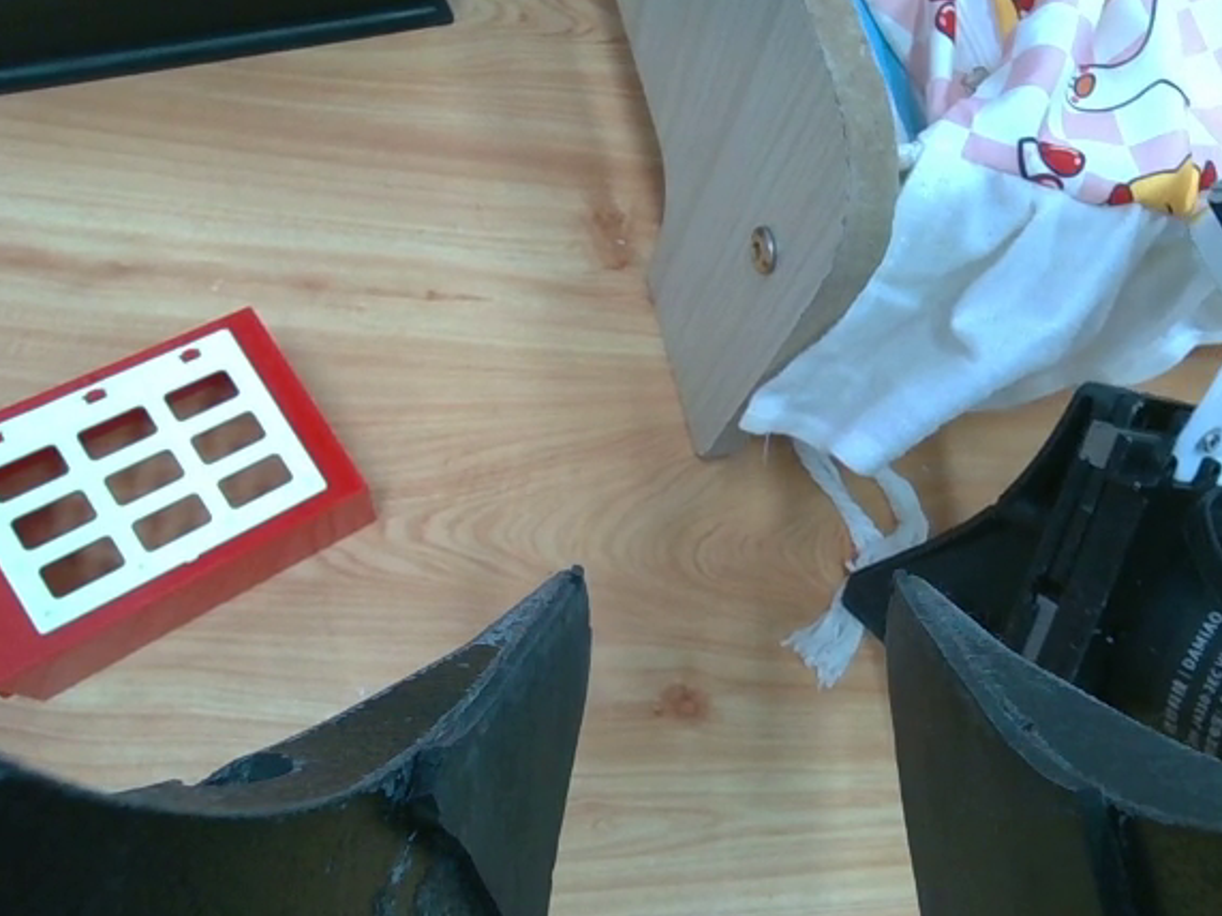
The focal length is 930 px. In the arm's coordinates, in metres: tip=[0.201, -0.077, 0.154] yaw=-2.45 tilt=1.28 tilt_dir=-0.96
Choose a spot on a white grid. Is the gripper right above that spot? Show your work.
White grid: at (52, 424)
Spot straight below the gripper: (609, 713)
Gap right in the image ≈ -0.151 m
Gap up in the image ≈ 0.060 m
Image right, in the arm's axes = (cos(yaw), sin(yaw)) = (cos(-2.45), sin(-2.45)) = (-0.770, -0.638)
Image up, in the arm's axes = (-sin(yaw), cos(yaw)) = (0.638, -0.770)
Move = gap right · image right + gap up · image up = -0.151 · (-0.770, -0.638) + 0.060 · (0.638, -0.770) = (0.155, 0.050) m
Goal = tip + move = (0.201, -0.077) + (0.155, 0.050) = (0.356, -0.027) m
Distance to move = √(0.155² + 0.050²) = 0.163 m
Lined up (within 0.02 m)? 0.163 ≥ 0.02, so no
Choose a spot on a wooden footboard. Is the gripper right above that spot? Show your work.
Wooden footboard: at (765, 90)
Spot straight below the gripper: (609, 713)
Gap right in the image ≈ 0.013 m
Gap up in the image ≈ 0.131 m
Image right, in the arm's axes = (cos(yaw), sin(yaw)) = (cos(-2.45), sin(-2.45)) = (-0.770, -0.638)
Image up, in the arm's axes = (-sin(yaw), cos(yaw)) = (0.638, -0.770)
Move = gap right · image right + gap up · image up = 0.013 · (-0.770, -0.638) + 0.131 · (0.638, -0.770) = (0.074, -0.109) m
Goal = tip + move = (0.201, -0.077) + (0.074, -0.109) = (0.275, -0.186) m
Distance to move = √(0.074² + (-0.109)²) = 0.132 m
Lined up (within 0.02 m)? 0.132 ≥ 0.02, so no
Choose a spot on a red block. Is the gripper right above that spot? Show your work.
Red block: at (120, 499)
Spot straight below the gripper: (609, 713)
Gap right in the image ≈ -0.132 m
Gap up in the image ≈ 0.043 m
Image right, in the arm's axes = (cos(yaw), sin(yaw)) = (cos(-2.45), sin(-2.45)) = (-0.770, -0.638)
Image up, in the arm's axes = (-sin(yaw), cos(yaw)) = (0.638, -0.770)
Move = gap right · image right + gap up · image up = -0.132 · (-0.770, -0.638) + 0.043 · (0.638, -0.770) = (0.129, 0.051) m
Goal = tip + move = (0.201, -0.077) + (0.129, 0.051) = (0.330, -0.026) m
Distance to move = √(0.129² + 0.051²) = 0.139 m
Lined up (within 0.02 m)? 0.139 ≥ 0.02, so no
